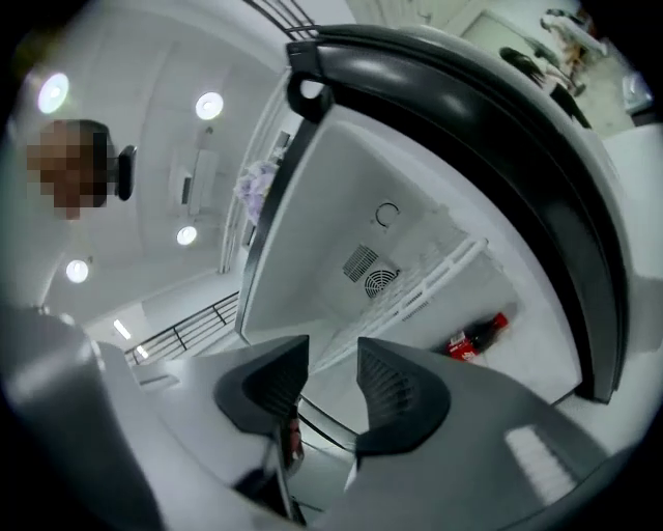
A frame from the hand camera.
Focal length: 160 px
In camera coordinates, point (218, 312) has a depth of 130.0 inches.
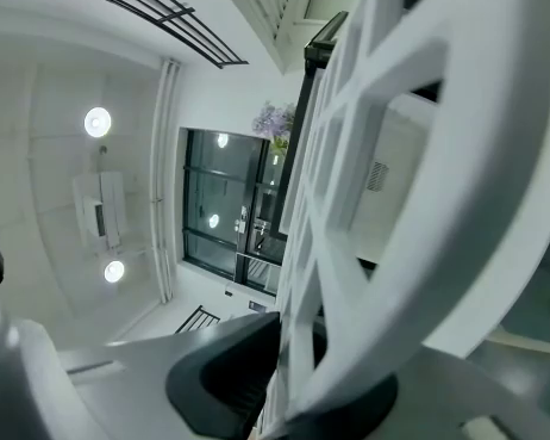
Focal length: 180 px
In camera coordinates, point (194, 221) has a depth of 154.7 inches.
